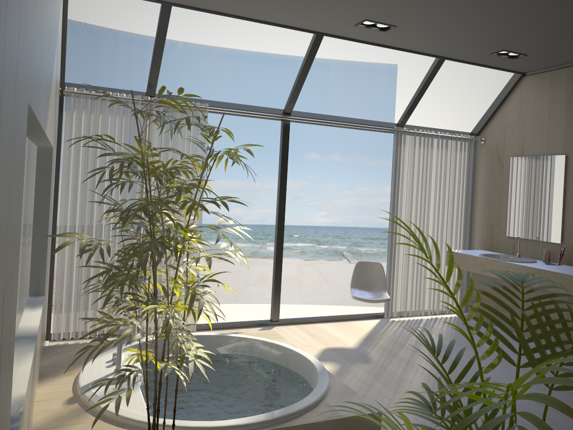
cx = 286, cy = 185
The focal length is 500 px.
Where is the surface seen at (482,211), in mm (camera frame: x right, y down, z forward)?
(2299, 312, 5808)

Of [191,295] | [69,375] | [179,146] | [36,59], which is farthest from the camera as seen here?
[179,146]

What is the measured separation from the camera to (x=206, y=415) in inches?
115

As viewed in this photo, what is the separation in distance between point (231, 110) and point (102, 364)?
241 centimetres

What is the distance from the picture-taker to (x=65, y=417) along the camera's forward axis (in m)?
2.57

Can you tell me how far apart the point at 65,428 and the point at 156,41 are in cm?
286

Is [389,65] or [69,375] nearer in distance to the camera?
[69,375]

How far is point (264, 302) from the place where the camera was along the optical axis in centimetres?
1553

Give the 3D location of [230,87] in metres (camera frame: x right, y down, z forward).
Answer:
(-1.73, -3.01, 15.22)

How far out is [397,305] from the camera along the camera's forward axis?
5.43 m

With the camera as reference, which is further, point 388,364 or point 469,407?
point 388,364

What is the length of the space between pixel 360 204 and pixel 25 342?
46.1ft

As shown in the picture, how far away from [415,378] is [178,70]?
1273 centimetres

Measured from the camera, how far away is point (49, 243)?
3620 mm

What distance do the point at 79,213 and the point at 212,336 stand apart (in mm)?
1509

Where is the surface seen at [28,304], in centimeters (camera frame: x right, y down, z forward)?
(-127, 59, 243)

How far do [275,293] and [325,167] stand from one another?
436 inches

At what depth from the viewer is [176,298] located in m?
4.43

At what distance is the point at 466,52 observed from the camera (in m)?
4.70

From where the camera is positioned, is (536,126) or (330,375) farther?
(536,126)

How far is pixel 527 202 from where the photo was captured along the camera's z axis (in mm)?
5215

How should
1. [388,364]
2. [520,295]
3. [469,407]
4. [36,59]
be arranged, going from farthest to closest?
[520,295], [388,364], [36,59], [469,407]

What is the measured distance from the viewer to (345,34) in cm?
436
